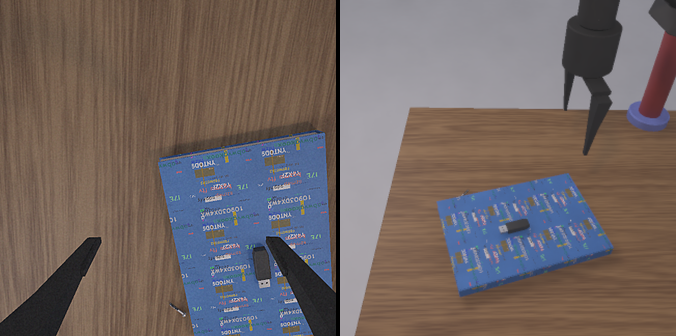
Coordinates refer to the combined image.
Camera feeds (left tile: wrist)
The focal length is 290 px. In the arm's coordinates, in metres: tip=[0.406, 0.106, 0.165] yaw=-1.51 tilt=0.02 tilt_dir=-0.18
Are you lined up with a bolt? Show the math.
Bolt: pixel (178, 309)
Where the gripper would land: (182, 178)
Error right in the image ≈ -0.005 m
Error up in the image ≈ -0.175 m
Image right, in the arm's axes = (cos(yaw), sin(yaw)) = (cos(-1.51), sin(-1.51)) = (0.061, -0.998)
Image up, in the arm's axes = (-sin(yaw), cos(yaw)) = (0.998, 0.061)
Move = error right × image right + error up × image up = -0.005 × (0.061, -0.998) + (-0.175) × (0.998, 0.061) = (-0.175, -0.006) m
Target = tip + move = (0.406, 0.106) + (-0.175, -0.006) = (0.231, 0.100) m
Length of the move = √((-0.175)² + (-0.006)²) = 0.175 m
Lined up (within 0.02 m)? 0.175 ≥ 0.02, so no
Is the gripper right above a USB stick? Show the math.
USB stick: pixel (262, 266)
Where the gripper would land: (182, 178)
Error right in the image ≈ 0.085 m
Error up in the image ≈ -0.096 m
Image right, in the arm's axes = (cos(yaw), sin(yaw)) = (cos(-1.51), sin(-1.51)) = (0.061, -0.998)
Image up, in the arm's axes = (-sin(yaw), cos(yaw)) = (0.998, 0.061)
Move = error right × image right + error up × image up = 0.085 × (0.061, -0.998) + (-0.096) × (0.998, 0.061) = (-0.091, -0.091) m
Target = tip + move = (0.406, 0.106) + (-0.091, -0.091) = (0.315, 0.015) m
Length of the move = √((-0.091)² + (-0.091)²) = 0.129 m
Lined up (within 0.02 m)? 0.129 ≥ 0.02, so no
